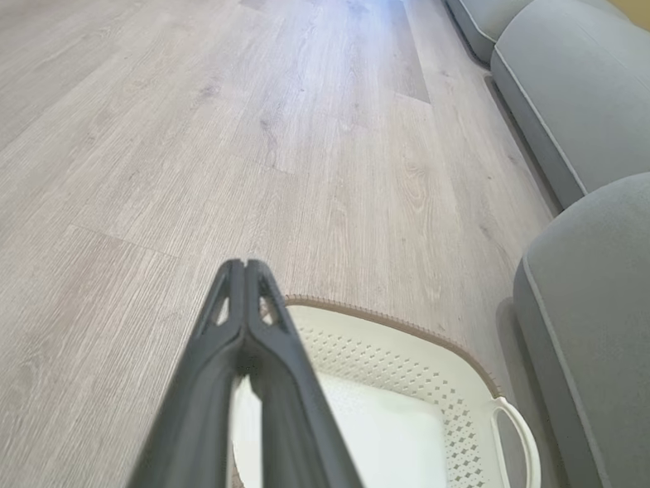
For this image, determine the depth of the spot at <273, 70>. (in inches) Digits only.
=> 45.3
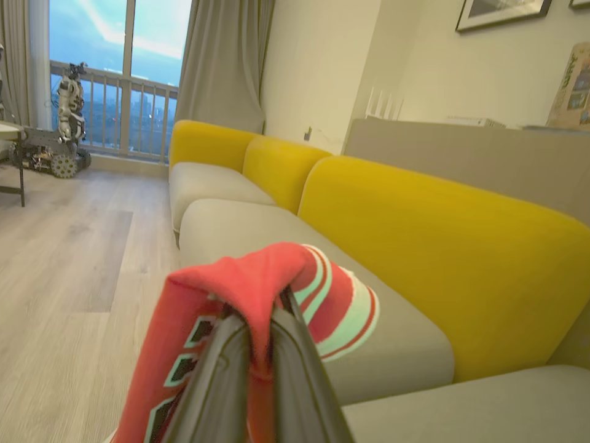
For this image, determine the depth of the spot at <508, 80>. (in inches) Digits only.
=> 54.9
